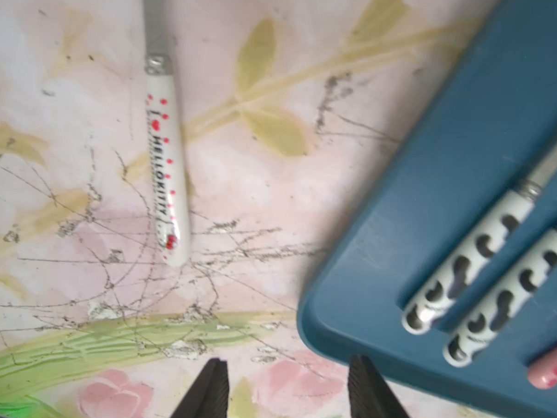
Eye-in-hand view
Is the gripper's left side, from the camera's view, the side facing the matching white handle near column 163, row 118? yes
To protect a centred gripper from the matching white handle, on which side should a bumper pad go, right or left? left
